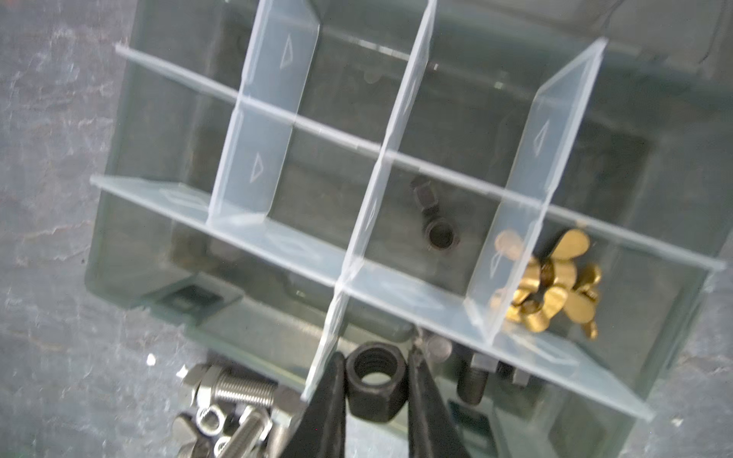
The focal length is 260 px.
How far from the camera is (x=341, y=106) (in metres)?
0.17

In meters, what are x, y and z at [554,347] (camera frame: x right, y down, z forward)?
(0.097, 0.065, 0.142)

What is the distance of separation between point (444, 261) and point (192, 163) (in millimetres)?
192

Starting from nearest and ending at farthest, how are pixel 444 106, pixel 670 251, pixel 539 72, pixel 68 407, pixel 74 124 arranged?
pixel 670 251 < pixel 539 72 < pixel 444 106 < pixel 74 124 < pixel 68 407

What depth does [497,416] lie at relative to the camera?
165 millimetres

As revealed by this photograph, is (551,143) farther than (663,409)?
No

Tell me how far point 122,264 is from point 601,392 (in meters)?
0.27

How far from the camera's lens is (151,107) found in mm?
155

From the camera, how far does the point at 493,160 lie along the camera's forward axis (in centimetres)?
16.2

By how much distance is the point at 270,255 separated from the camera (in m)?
0.13

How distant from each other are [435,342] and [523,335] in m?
0.05

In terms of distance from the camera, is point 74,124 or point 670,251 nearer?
point 670,251

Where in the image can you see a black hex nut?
[375,382]

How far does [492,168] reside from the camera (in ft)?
0.53

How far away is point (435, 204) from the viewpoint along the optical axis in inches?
5.92

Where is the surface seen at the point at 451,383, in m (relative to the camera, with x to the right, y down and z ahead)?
(0.051, 0.104, 0.176)

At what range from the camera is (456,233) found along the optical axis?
0.522 feet

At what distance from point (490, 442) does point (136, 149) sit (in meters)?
0.26
